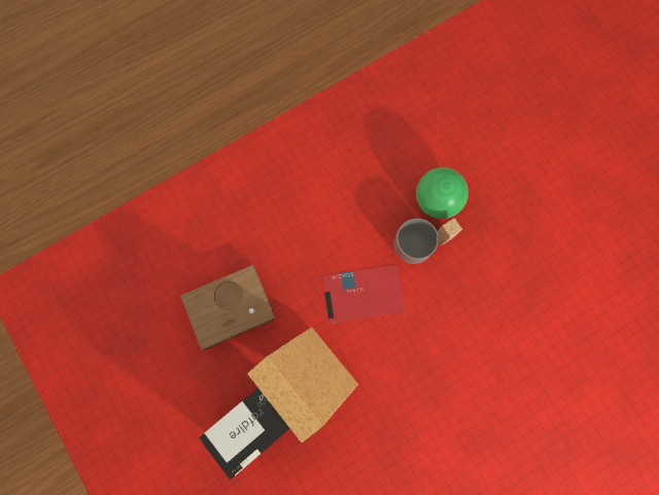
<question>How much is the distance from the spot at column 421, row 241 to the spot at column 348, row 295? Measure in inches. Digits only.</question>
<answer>4.1</answer>
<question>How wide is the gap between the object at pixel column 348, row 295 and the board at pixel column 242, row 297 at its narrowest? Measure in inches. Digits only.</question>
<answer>2.3</answer>
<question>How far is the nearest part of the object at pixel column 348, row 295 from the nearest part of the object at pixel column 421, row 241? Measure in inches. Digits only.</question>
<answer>0.4</answer>
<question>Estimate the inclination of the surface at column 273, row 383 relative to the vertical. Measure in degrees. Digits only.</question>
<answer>64</answer>
